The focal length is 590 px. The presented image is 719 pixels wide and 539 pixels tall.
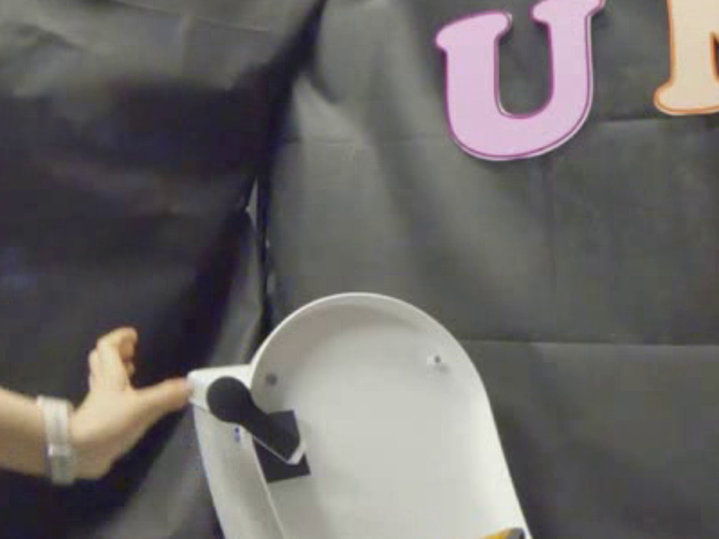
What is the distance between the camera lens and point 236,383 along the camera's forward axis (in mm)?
570

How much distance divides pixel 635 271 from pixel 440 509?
17.71 inches

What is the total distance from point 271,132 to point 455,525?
881mm

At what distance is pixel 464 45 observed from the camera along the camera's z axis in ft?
3.115

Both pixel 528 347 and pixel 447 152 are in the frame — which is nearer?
pixel 528 347

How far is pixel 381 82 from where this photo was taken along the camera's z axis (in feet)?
3.484

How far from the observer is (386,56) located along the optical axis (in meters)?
1.062

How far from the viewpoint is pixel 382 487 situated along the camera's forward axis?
64.3cm

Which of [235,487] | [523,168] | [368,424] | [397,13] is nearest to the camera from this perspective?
[235,487]

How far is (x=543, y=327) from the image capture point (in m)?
0.830

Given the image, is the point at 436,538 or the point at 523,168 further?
the point at 523,168

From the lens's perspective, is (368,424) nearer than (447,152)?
Yes

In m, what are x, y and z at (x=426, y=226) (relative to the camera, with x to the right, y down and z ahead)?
(0.110, -0.080, 0.979)

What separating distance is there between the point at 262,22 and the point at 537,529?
1.110m

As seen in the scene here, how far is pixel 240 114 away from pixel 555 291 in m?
0.680

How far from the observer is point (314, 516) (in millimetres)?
589

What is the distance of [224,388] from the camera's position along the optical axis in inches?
22.05

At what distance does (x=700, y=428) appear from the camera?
66.5 centimetres

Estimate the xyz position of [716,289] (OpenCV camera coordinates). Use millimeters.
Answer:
(459, 27, 663)

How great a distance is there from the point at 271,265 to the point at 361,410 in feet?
1.905

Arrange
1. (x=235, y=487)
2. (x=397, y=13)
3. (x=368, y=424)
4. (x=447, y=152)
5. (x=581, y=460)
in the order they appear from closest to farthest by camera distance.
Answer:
(x=235, y=487), (x=368, y=424), (x=581, y=460), (x=447, y=152), (x=397, y=13)

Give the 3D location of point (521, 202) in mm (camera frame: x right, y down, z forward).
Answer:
(241, -115, 866)

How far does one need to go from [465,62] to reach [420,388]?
0.613 metres
